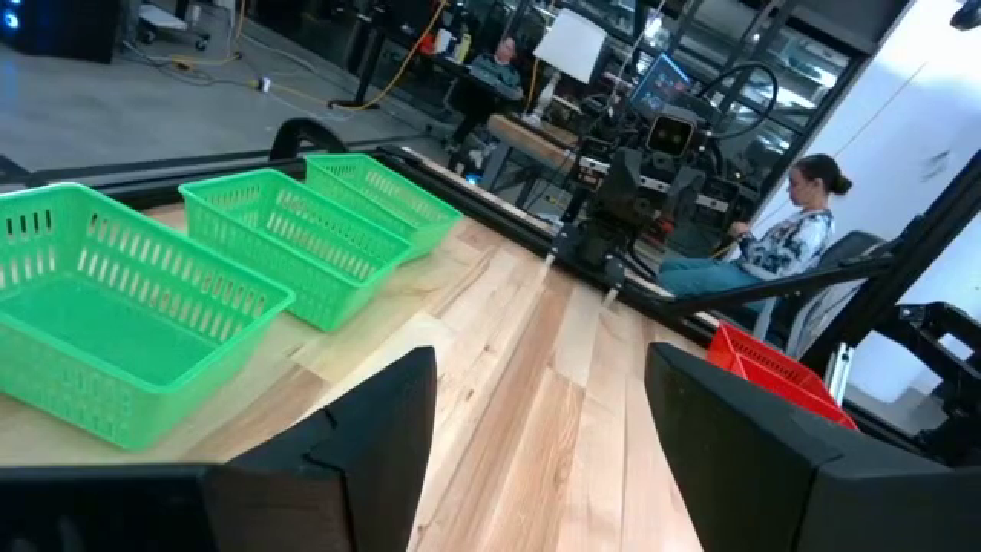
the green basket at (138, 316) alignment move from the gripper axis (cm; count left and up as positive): 23.5, -7.1
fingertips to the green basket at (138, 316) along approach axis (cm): 18.6
